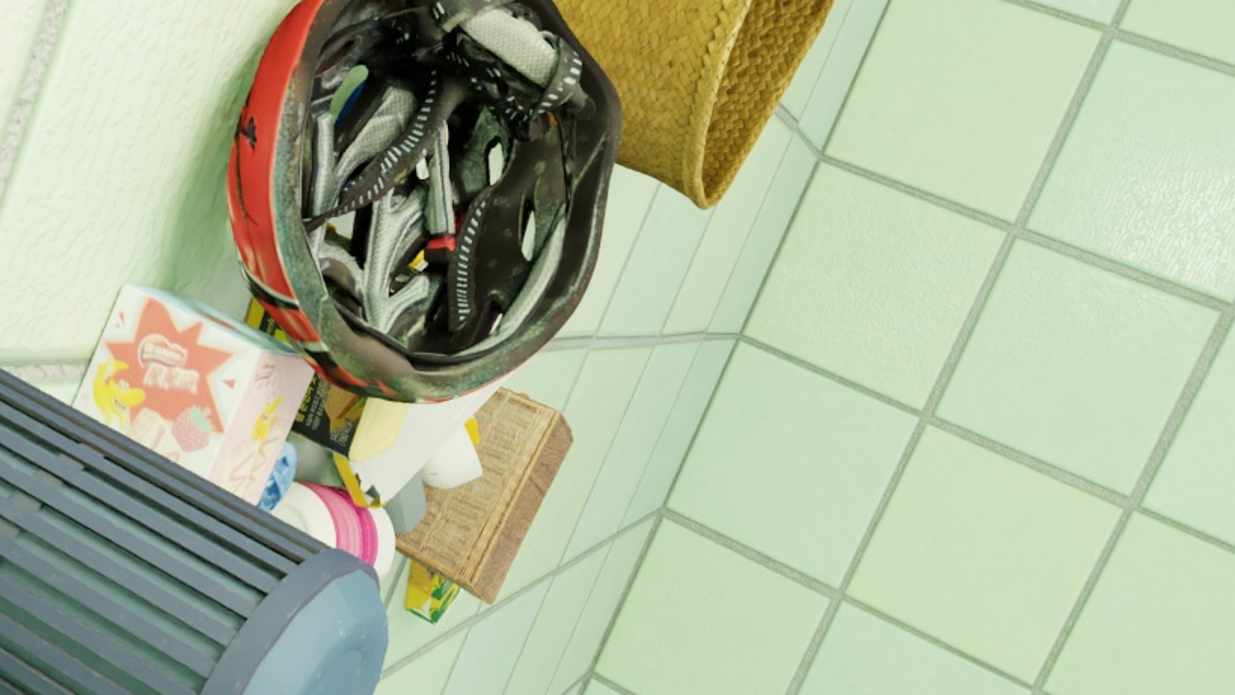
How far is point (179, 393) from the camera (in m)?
0.723
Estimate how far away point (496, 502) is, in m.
1.268
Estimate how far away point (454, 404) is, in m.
1.104
